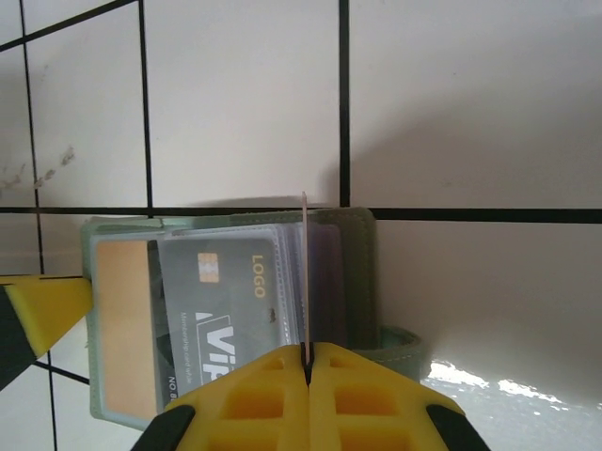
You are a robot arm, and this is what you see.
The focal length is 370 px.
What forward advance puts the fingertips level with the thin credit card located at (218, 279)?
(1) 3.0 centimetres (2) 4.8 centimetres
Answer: 2
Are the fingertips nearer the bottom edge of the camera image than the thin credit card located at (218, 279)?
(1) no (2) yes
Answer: 2
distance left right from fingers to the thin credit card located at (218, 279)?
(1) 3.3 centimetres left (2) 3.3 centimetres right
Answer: 1
